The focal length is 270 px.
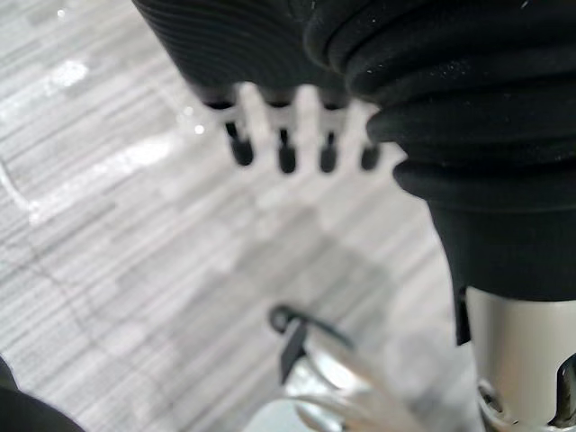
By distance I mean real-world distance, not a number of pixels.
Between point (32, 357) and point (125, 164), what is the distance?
419 mm

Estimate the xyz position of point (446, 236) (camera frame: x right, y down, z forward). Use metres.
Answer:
(0.041, 0.003, 0.073)

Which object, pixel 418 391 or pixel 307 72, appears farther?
pixel 418 391

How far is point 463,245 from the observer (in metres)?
0.070

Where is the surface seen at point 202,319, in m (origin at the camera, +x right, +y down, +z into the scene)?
(-0.188, 0.195, 0.550)

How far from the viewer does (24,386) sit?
1.652ft

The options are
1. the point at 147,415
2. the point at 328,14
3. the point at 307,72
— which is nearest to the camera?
the point at 328,14

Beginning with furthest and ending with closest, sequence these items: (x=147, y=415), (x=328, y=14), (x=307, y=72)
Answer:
(x=147, y=415) → (x=307, y=72) → (x=328, y=14)

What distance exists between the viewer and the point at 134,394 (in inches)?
20.35

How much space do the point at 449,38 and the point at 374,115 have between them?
27mm

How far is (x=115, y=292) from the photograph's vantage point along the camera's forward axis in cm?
55.0

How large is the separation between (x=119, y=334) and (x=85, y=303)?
0.306ft

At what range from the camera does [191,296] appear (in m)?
0.557

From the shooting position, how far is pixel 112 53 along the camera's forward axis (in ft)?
2.143

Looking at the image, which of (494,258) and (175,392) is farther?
(175,392)

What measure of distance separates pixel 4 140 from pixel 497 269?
2.966ft

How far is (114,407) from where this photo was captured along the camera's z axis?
510 mm

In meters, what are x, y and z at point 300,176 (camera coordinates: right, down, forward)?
(0.010, -0.107, 0.617)

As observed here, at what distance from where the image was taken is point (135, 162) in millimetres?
601

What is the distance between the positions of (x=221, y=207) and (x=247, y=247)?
0.106 m

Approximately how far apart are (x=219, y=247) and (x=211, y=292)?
9.2cm

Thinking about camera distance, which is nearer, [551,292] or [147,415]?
[551,292]

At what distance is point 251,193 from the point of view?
0.603 m
